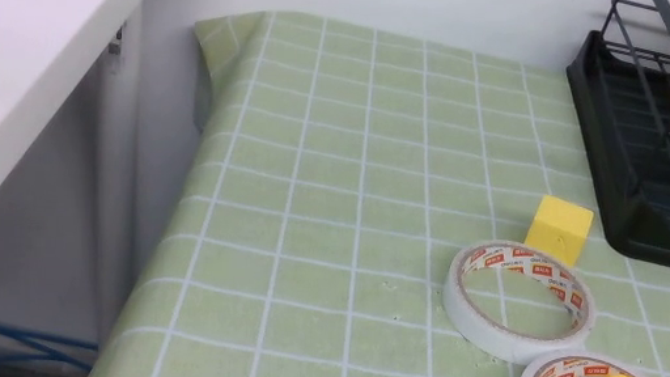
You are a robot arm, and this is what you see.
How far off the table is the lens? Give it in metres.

0.324 meters

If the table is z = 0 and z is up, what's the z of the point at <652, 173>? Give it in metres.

0.036 meters

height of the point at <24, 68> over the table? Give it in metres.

0.063 meters

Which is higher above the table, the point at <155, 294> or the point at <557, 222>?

The point at <557, 222>

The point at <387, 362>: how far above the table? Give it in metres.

0.000 meters

